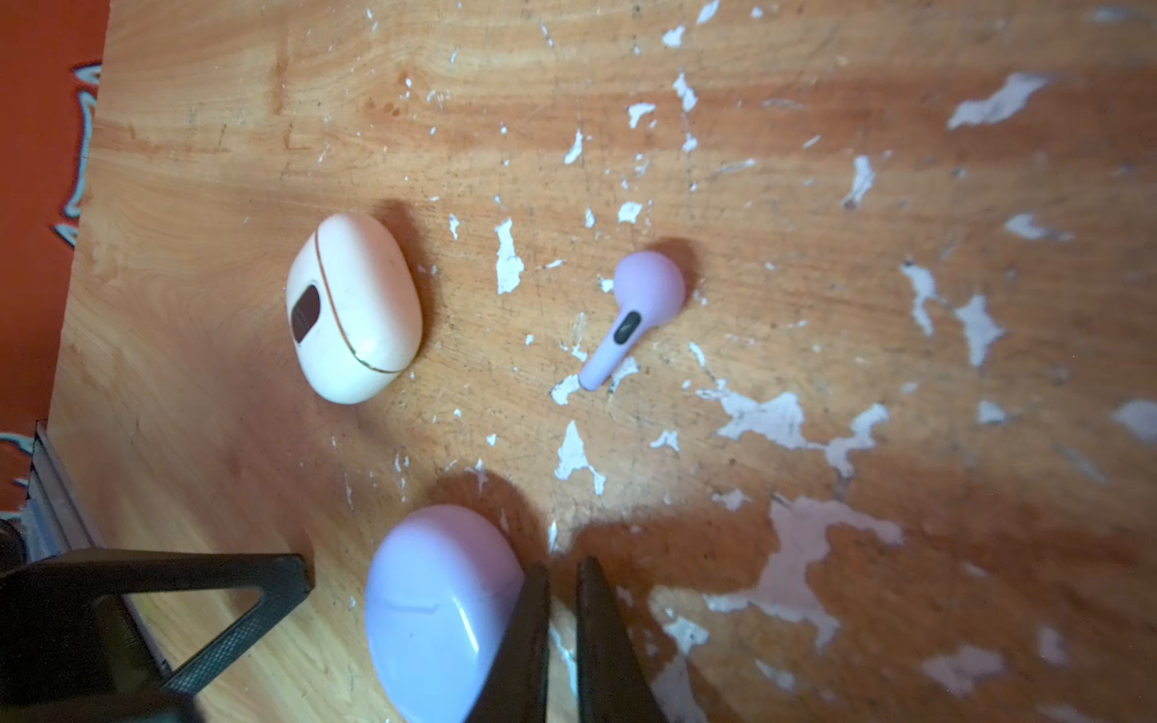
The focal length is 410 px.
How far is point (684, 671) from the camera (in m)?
0.086
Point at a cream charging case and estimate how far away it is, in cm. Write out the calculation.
Position in the image: (351, 294)
Edge pixels: (328, 218), (376, 393)
Span in the image = √((376 - 328)² + (393 - 218)²) = 181 px
Actual span ≈ 5.2 cm
Distance = focal length · actual span / span in the image = 410 · 5.2 / 181 = 11.8 cm
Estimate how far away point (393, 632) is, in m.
0.099
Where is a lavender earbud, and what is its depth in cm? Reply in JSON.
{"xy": [648, 279], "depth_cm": 8.2}
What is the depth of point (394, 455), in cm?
13.6
